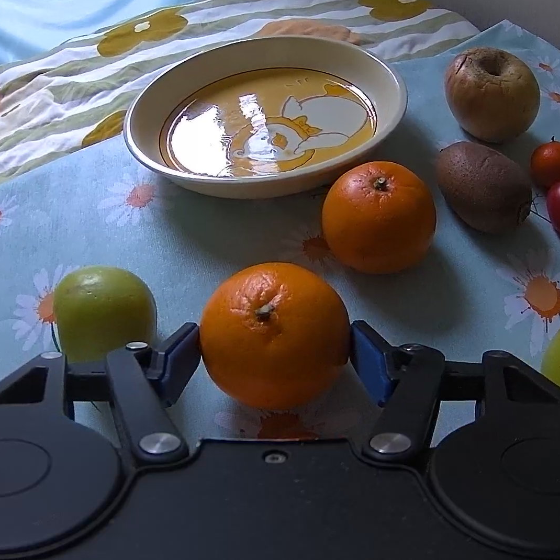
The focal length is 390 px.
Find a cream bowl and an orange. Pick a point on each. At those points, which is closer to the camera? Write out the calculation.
Cream bowl: pixel (361, 69), depth ≈ 28.7 cm
Orange: pixel (274, 327), depth ≈ 12.8 cm
Comparison: 12.8 < 28.7
Closer: orange
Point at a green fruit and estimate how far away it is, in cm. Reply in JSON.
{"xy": [105, 308], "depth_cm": 15.3}
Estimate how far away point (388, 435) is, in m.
0.06
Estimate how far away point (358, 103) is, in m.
0.28
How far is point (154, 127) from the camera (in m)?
0.28
